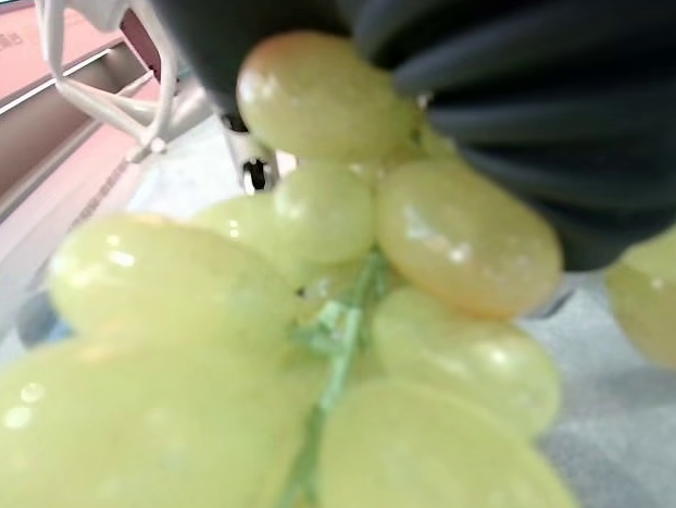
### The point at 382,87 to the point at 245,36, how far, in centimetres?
Roughly 2.7 centimetres in a straight line.

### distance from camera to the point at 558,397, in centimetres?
The depth is 7.6 centimetres.

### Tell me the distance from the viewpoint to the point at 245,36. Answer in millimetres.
Close to 65 millimetres.

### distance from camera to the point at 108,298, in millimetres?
That's 56 millimetres.

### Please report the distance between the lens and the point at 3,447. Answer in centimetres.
The camera is 6.8 centimetres from the point at 3,447.

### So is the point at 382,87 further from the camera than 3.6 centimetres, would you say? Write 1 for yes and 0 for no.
1

